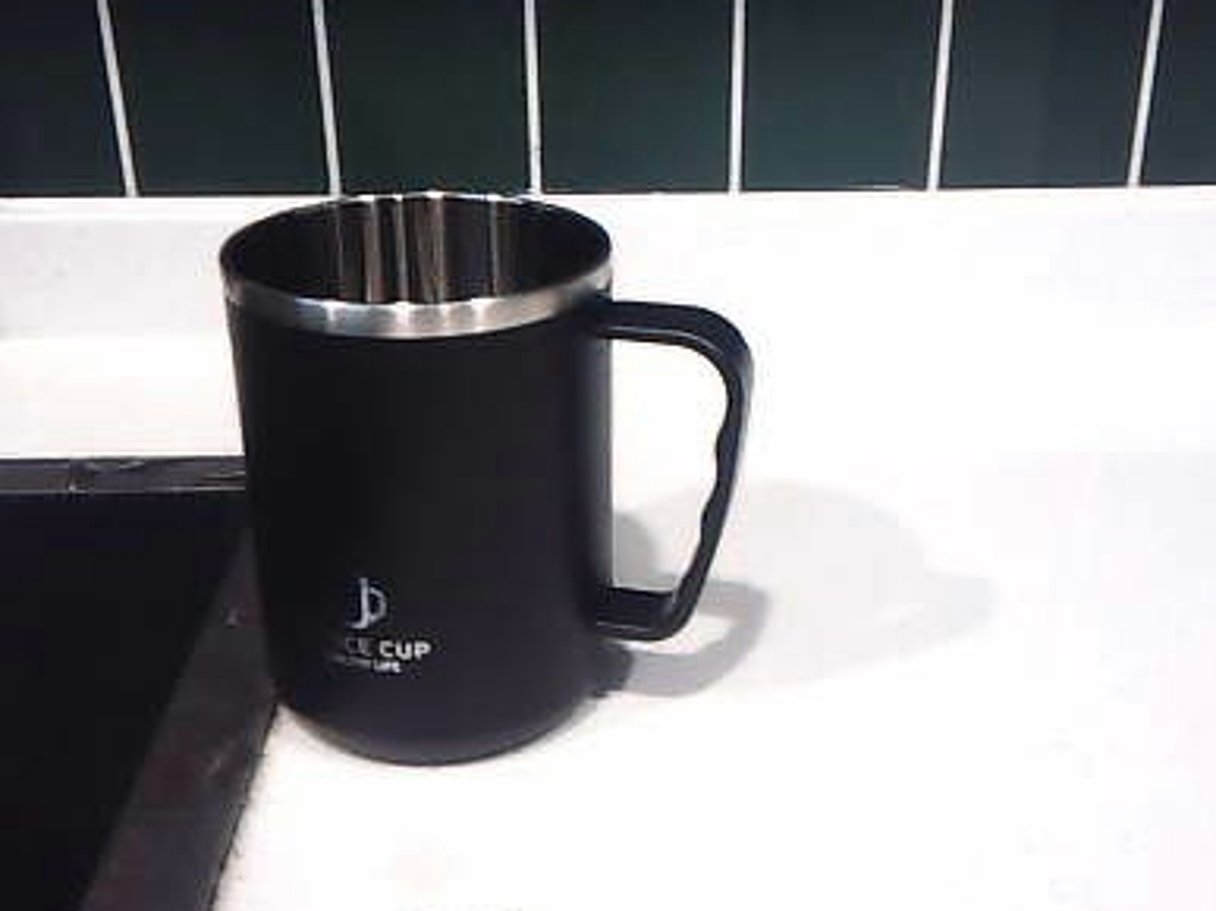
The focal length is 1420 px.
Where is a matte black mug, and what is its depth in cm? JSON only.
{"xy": [432, 482], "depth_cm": 29.1}
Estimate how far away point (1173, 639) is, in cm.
36.5
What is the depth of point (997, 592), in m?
0.387
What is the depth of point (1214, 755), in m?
0.322
